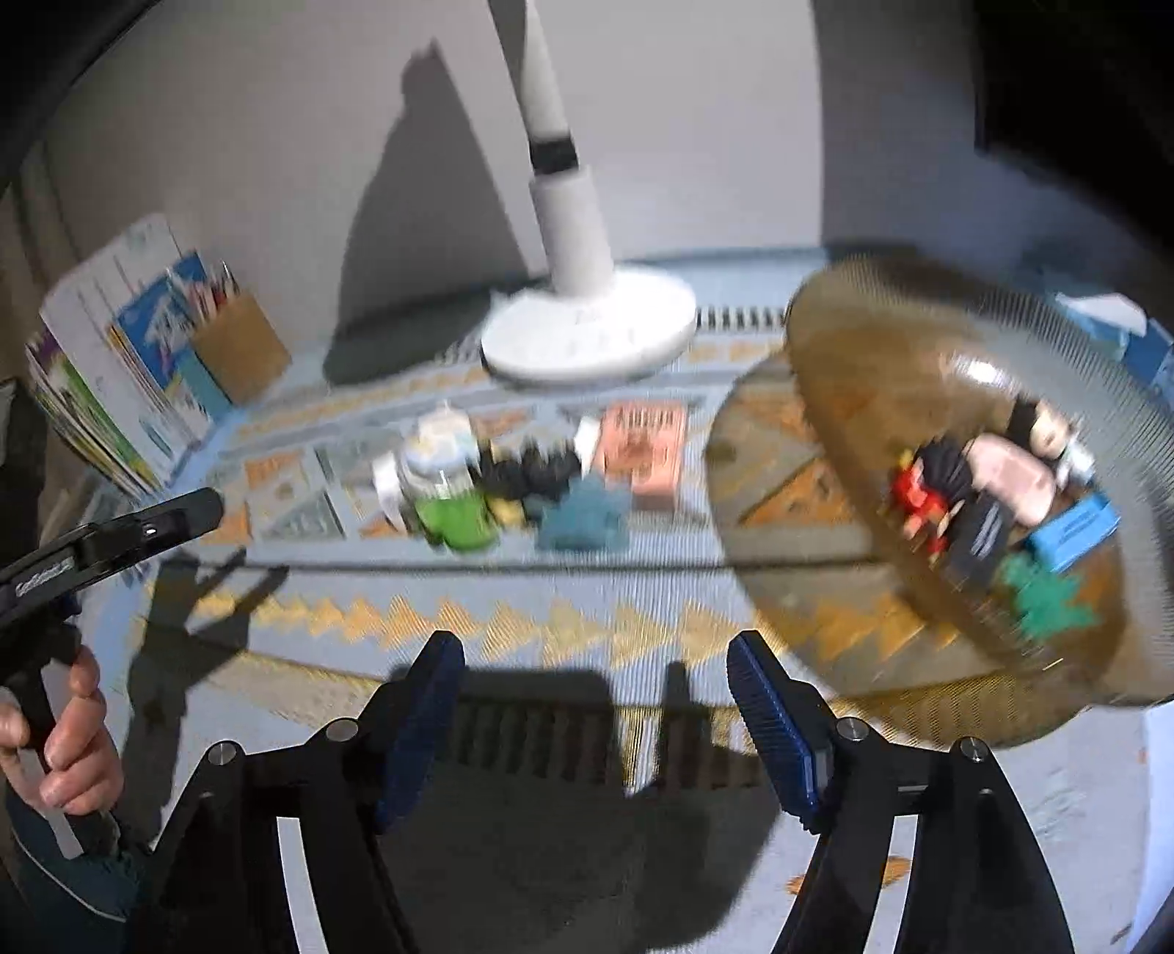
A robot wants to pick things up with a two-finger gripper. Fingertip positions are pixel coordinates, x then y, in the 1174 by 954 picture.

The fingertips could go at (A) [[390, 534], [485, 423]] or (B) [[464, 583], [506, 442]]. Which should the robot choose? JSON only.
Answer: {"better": "A", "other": "slips"}

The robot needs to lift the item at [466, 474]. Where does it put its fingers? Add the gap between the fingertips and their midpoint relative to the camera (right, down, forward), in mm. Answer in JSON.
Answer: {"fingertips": [[478, 423], [492, 545]], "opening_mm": 90, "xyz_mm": [-55, -22, 222]}

